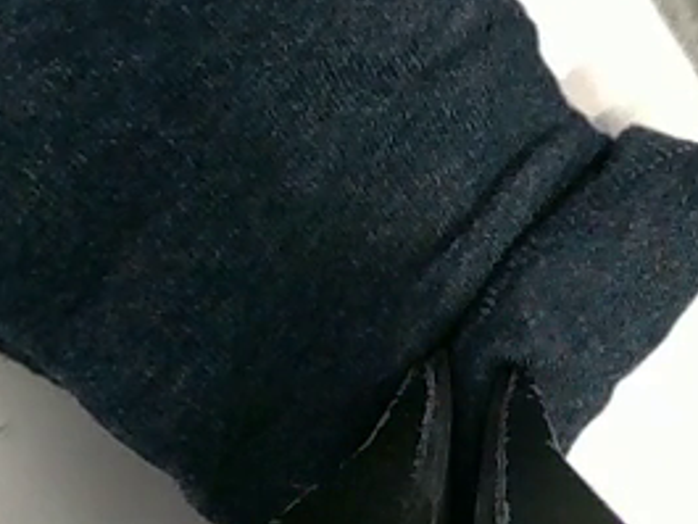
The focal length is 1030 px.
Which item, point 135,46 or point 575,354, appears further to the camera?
point 575,354

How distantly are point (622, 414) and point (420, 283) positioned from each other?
0.225 feet

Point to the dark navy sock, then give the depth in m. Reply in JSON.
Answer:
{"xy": [80, 22], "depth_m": 0.114}

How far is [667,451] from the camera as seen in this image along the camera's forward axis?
19.8 centimetres

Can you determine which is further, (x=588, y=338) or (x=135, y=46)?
(x=588, y=338)

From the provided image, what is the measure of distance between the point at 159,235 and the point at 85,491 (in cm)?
3.5

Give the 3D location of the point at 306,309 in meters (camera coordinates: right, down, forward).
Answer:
(-0.005, 0.006, 0.133)

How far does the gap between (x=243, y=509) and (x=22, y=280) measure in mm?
41

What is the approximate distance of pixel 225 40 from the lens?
0.400 feet

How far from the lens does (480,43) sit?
5.47 inches

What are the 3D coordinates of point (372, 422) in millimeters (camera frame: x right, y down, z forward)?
(4, 22, 140)

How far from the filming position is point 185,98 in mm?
121

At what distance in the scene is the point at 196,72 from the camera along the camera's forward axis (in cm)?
12.1

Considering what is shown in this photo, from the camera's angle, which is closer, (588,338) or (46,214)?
(46,214)

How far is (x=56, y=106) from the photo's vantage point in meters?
0.114

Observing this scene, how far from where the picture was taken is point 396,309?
0.453 ft

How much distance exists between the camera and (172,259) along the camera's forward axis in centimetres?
12.4
